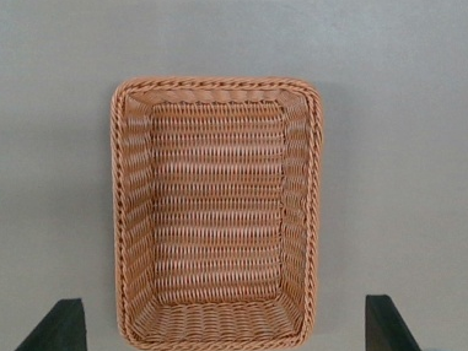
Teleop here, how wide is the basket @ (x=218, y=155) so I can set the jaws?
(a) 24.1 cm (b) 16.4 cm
(a) 24.1 cm
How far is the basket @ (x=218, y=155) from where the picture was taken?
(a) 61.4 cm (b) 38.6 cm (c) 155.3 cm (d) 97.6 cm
(a) 61.4 cm
